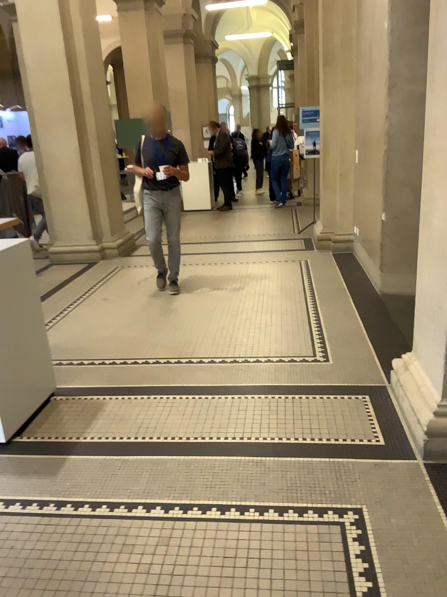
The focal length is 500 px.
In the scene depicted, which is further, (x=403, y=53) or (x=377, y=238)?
(x=377, y=238)

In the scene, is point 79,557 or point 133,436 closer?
point 79,557

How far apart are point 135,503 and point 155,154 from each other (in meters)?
3.44

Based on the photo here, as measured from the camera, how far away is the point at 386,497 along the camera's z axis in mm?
2102

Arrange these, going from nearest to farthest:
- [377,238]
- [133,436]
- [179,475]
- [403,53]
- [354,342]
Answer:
1. [179,475]
2. [133,436]
3. [354,342]
4. [403,53]
5. [377,238]

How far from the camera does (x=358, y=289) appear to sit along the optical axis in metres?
4.78

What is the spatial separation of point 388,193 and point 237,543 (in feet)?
11.2

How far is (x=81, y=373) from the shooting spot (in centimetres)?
341

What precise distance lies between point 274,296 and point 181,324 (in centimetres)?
102

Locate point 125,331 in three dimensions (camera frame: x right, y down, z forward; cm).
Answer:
(-82, 28, 411)

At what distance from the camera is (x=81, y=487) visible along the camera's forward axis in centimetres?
228

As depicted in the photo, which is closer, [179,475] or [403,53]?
[179,475]

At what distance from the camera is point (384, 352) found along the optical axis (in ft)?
11.4

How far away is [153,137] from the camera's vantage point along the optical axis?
15.5 feet

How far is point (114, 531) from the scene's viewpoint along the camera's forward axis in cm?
200

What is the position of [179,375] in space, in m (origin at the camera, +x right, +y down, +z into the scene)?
(-0.30, 0.52, 3.31)

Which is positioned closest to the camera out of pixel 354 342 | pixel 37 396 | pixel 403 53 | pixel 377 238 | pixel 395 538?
pixel 395 538

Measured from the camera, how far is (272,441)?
100.0 inches

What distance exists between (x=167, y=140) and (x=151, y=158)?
244 mm

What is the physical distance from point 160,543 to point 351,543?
730 millimetres

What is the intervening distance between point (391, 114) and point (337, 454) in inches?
120

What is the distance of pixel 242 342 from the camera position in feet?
12.3

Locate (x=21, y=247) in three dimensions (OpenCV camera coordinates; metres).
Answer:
(-1.16, -0.28, 2.84)
